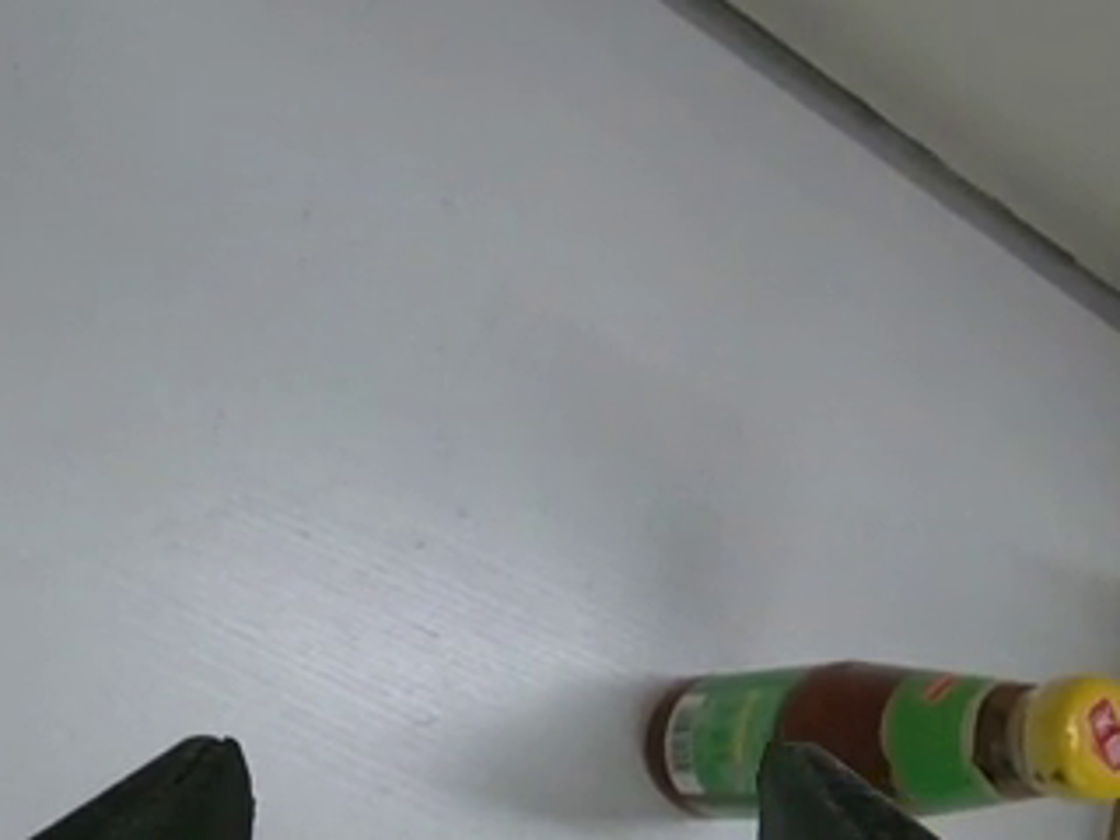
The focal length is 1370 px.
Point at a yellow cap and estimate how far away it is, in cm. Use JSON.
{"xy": [1086, 722], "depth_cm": 34.4}
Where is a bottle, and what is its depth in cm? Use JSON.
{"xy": [939, 740], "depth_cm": 37.6}
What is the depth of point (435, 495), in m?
0.472
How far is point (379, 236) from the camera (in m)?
0.472
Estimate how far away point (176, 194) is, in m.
0.440
